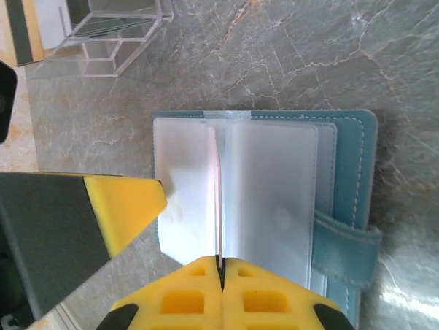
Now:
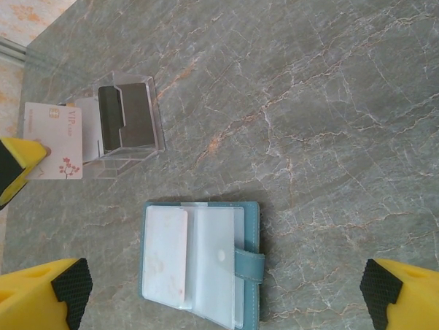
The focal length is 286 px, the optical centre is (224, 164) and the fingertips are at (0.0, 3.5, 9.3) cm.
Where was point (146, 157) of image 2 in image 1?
[146, 33]
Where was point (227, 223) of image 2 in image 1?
[297, 156]
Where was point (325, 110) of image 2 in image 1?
out of view
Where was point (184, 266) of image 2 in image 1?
[213, 221]
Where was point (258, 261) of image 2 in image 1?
[365, 247]
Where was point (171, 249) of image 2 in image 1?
[192, 190]
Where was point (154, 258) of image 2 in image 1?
[169, 200]
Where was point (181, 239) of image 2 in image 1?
[207, 176]
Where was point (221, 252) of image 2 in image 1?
[283, 214]
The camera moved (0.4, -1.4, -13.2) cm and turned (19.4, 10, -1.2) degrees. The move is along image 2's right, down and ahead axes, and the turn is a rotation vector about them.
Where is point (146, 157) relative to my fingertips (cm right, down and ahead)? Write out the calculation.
Match in image 1: (146, 33)
Lens distortion: small
Without the rotation = (146, 33) rotated by (-19.4, -10, 1.2) degrees = (101, 132)
Parallax in x = 101 - 146 = -45 px
Pixels from centre = 101 - 224 = -123 px
Depth = (focal length * move right - pixels from centre * move ahead) / parallax = (286 * 0.4 - (-123) * (-13.2)) / (-45) = (114.4 - 1623.6) / (-45) = -1509.2 / (-45) = 33.5 cm
Right of the camera = (x - centre x) * depth / focal length = (146 - 224) * 33.5 / 286 = -9.1 cm
Down from the camera = (y - centre y) * depth / focal length = (157 - 164) * 33.5 / 286 = -0.8 cm
From the fingertips = (right, down, depth) - fingertips = (-9.1, -0.8, 33.5) - (0.0, 3.5, 9.3) = (-9.1, -4.3, 24.2) cm
Between the fingers? no
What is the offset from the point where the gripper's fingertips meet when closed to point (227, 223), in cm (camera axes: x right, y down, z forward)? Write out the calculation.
Match in image 1: (297, 156)
Lens distortion: small
Without the rotation = (297, 156) rotated by (-19.4, -10, 1.2) degrees = (247, 256)
Parallax in y = 256 - 223 = 33 px
Pixels from centre = 256 - 164 = 92 px
Depth = (focal length * move down - pixels from centre * move ahead) / parallax = (286 * (-1.4) - 92 * (-13.2)) / 33 = (-400.4 - (-1214.4)) / 33 = 814 / 33 = 24.7 cm
Right of the camera = (x - centre x) * depth / focal length = (227 - 224) * 24.7 / 286 = 0.3 cm
Down from the camera = (y - centre y) * depth / focal length = (223 - 164) * 24.7 / 286 = 5.1 cm
From the fingertips = (right, down, depth) - fingertips = (0.3, 5.1, 24.7) - (0.0, 3.5, 9.3) = (0.3, 1.6, 15.4) cm
Between the fingers? no
